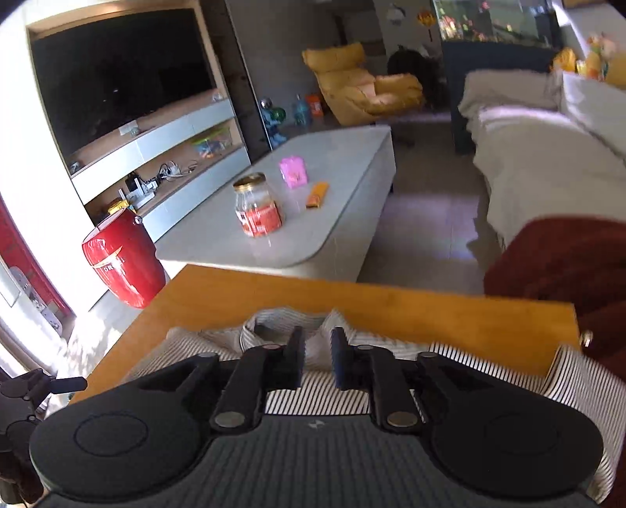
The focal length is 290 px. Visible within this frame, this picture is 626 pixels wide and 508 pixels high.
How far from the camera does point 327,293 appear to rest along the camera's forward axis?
345 millimetres

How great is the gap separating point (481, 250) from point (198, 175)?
6.967ft

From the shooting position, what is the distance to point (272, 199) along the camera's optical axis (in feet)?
2.29

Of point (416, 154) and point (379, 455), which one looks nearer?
point (379, 455)

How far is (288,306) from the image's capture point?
34.3cm

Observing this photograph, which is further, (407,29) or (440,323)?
(407,29)

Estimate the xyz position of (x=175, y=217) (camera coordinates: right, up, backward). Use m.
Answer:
(-1.095, 0.375, -2.056)

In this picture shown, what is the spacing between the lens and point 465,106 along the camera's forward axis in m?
1.46

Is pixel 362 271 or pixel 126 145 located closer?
pixel 362 271

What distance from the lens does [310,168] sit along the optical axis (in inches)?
41.72

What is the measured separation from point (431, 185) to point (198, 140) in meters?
2.06

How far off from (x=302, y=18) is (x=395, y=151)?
3363 mm

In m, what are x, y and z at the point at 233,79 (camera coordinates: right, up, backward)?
(-0.837, 1.876, -2.424)

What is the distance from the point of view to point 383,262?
46.47 inches

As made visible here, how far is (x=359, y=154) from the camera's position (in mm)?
1062

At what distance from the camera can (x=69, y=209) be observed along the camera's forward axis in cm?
128.3

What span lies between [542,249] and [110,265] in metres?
1.17

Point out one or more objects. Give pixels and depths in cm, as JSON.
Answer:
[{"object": "collar", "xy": [274, 326], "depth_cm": 28.0}, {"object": "shirt", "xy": [321, 395], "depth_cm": 21.2}]
